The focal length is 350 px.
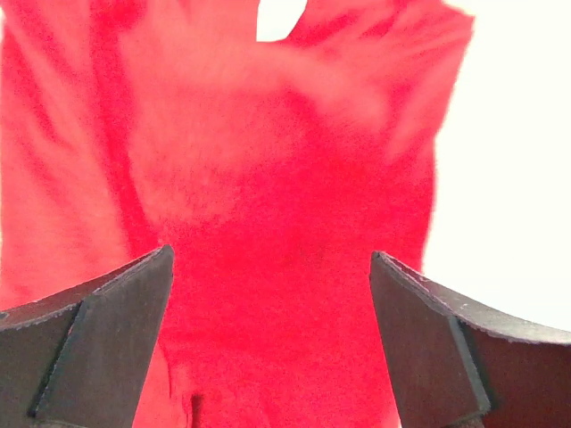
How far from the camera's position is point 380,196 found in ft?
0.725

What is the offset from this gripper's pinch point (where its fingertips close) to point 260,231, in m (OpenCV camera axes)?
(-0.008, -0.009, 0.058)

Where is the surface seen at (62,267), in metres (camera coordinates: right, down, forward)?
(-0.120, 0.028, 0.187)

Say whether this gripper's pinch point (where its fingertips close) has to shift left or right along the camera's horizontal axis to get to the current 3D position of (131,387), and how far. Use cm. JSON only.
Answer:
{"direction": "left", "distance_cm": 4.3}

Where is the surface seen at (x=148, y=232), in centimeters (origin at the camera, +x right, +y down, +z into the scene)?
(-7.6, 0.9, 19.5)

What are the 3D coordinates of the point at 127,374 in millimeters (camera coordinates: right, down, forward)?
(-49, 49, 107)

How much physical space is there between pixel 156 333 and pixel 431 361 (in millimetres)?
96

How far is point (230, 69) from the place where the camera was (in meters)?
0.199

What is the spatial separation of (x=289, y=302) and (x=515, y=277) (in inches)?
6.45

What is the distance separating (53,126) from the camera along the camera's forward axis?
0.600 feet

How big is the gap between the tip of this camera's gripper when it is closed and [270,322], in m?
0.078

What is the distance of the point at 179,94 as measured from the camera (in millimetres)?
194

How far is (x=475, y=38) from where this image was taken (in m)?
0.229

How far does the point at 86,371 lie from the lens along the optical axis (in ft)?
0.282

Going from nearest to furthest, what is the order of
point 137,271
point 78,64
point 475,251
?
point 137,271 < point 78,64 < point 475,251

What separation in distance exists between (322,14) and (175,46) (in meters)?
0.089

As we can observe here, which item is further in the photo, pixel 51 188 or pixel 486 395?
pixel 51 188

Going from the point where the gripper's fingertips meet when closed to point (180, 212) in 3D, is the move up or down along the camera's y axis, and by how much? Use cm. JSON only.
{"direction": "up", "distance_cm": 2.0}

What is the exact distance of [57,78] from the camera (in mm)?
182

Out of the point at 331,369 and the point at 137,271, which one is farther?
the point at 331,369

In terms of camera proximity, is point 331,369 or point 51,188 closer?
point 51,188

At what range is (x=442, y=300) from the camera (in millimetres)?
90

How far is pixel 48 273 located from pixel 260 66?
0.538 ft

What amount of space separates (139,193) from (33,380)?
137mm

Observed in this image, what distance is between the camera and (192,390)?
20.4 centimetres

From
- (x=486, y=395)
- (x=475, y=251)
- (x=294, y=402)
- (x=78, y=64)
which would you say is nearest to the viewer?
(x=486, y=395)

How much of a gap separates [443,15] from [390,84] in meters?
0.059
